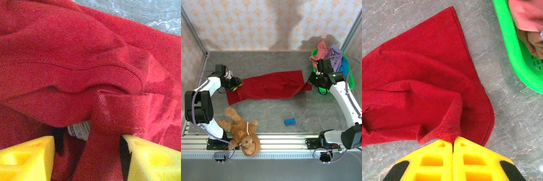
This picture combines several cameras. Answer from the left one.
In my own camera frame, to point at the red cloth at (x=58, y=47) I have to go up.
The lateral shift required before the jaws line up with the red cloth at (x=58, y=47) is 0.8 in left.
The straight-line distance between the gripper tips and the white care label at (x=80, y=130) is 0.7 in.
